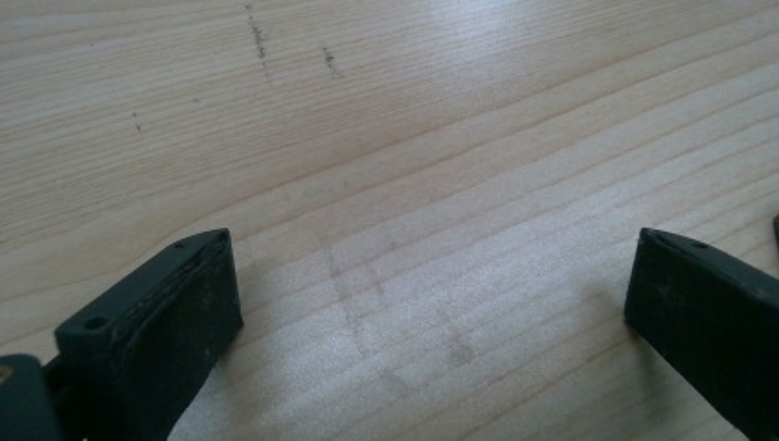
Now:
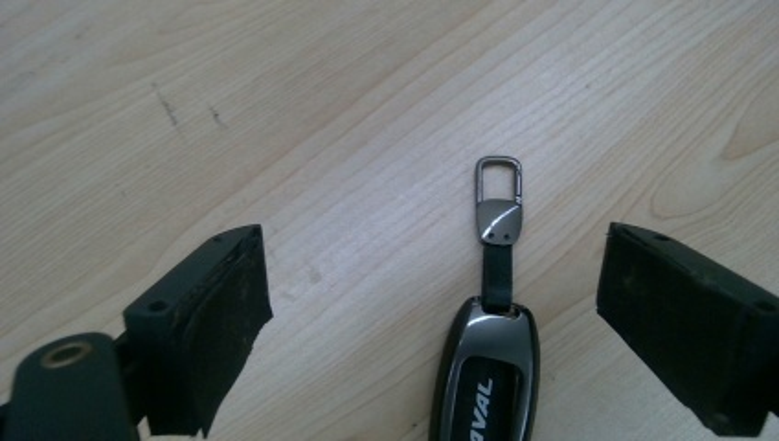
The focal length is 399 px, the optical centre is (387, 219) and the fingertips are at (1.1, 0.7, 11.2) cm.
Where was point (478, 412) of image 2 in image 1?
out of view
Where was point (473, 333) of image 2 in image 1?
out of view
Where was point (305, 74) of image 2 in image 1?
[479, 38]
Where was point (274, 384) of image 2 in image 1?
out of view
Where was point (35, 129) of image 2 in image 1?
[48, 21]
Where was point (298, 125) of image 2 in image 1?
[460, 97]
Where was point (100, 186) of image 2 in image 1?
[106, 110]
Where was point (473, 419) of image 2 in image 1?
out of view
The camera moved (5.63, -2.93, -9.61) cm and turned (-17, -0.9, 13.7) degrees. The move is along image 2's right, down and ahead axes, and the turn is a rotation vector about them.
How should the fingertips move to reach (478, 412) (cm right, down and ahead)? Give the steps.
In image 1: out of view, so can't triangulate
Depth by eye ≈ 15.9 cm
Right of the camera = (x − centre x) × depth / focal length = (478 − 387) × 15.9 / 399 = 3.6 cm
Down from the camera = (y − centre y) × depth / focal length = (412 − 219) × 15.9 / 399 = 7.7 cm
From the fingertips = (right, down, depth) − fingertips = (3.6, 7.7, 15.9) − (1.1, 0.7, 11.2) = (2.5, 7.0, 4.7) cm
Is that point where the fingertips would close? no
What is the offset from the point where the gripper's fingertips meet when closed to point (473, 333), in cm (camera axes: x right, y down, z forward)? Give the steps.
In image 1: out of view, so can't triangulate
Depth by eye ≈ 16.5 cm
Right of the camera = (x − centre x) × depth / focal length = (473 − 387) × 16.5 / 399 = 3.6 cm
Down from the camera = (y − centre y) × depth / focal length = (333 − 219) × 16.5 / 399 = 4.7 cm
From the fingertips = (right, down, depth) − fingertips = (3.6, 4.7, 16.5) − (1.1, 0.7, 11.2) = (2.5, 4.0, 5.3) cm
Is that point where the fingertips would close? no
